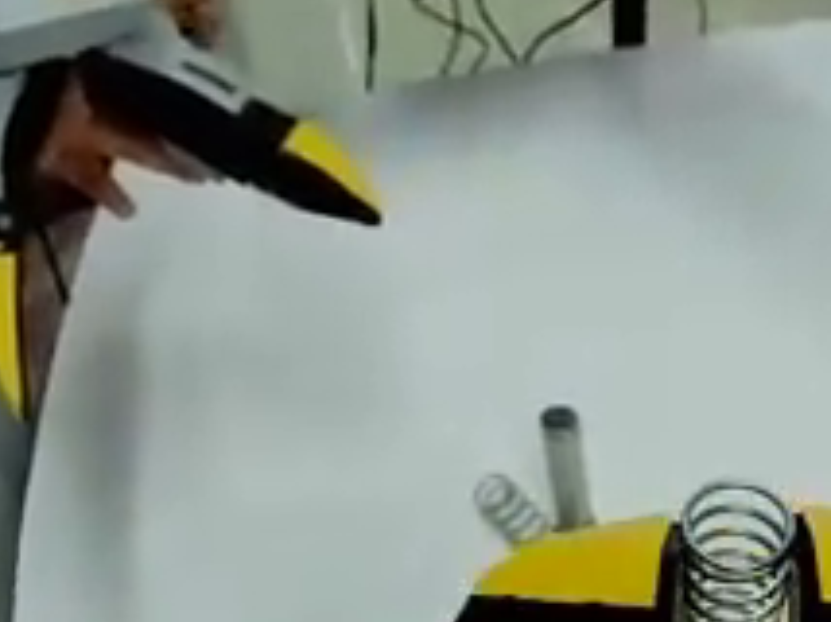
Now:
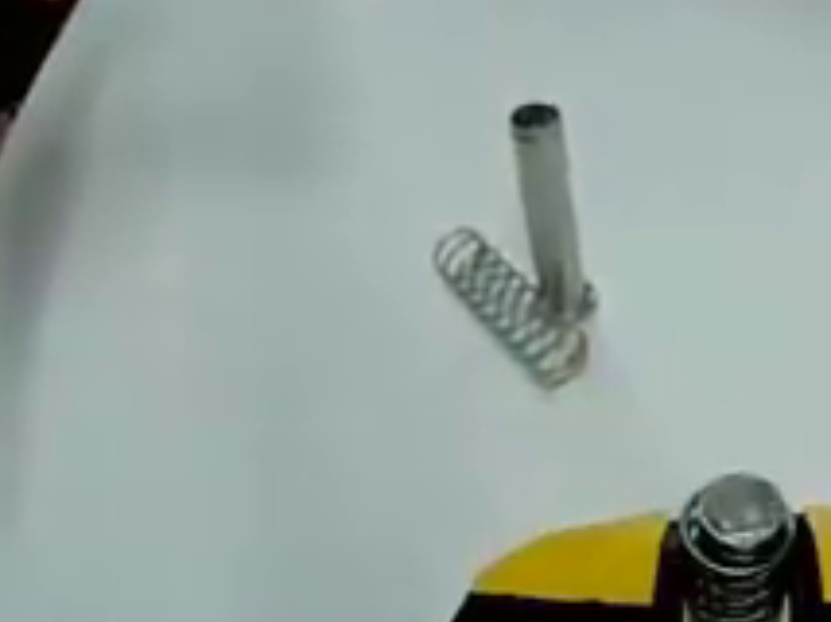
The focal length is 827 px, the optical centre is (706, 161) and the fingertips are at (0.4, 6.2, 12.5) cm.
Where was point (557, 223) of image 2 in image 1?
[576, 493]
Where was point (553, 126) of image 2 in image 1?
[574, 426]
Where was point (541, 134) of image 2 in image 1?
[566, 433]
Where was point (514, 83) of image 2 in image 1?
[527, 319]
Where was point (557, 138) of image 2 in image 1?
[577, 435]
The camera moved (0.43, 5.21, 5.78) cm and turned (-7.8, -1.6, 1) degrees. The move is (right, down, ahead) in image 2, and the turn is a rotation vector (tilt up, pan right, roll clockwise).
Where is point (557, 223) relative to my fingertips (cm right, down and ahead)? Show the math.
In image 1: (576, 493)
Lens distortion: too large to triangulate
Depth by eye ≈ 19.3 cm
Right of the camera = (x - centre x) * depth / focal length = (557 - 706) * 19.3 / 827 = -3.5 cm
Down from the camera = (y - centre y) * depth / focal length = (223 - 161) * 19.3 / 827 = 1.4 cm
From the fingertips = (right, down, depth) - fingertips = (-3.5, 1.4, 19.3) - (0.4, 6.2, 12.5) = (-3.9, -4.8, 6.8) cm
Would the fingertips close on that exact spot? no
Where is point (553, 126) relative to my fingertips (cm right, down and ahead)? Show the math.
In image 1: (574, 426)
Lens distortion: small
With the camera's turn undone = (574, 426) rotated by (7.8, 1.6, -1) degrees = (605, 308)
Parallax in y = 308 - 126 = 182 px
Pixels from centre = 308 - 161 = 147 px
Depth = (focal length * move down - pixels from centre * move ahead) / parallax = (827 * 5.21 - 147 * 5.78) / 182 = (4308.67 - 849.66) / 182 = 3459.01 / 182 = 19.0 cm
Right of the camera = (x - centre x) * depth / focal length = (553 - 706) * 19.0 / 827 = -3.5 cm
Down from the camera = (y - centre y) * depth / focal length = (126 - 161) * 19.0 / 827 = -0.8 cm
From the fingertips = (right, down, depth) - fingertips = (-3.5, -0.8, 19.0) - (0.4, 6.2, 12.5) = (-3.9, -7.0, 6.5) cm
Would the fingertips close on that exact spot? no
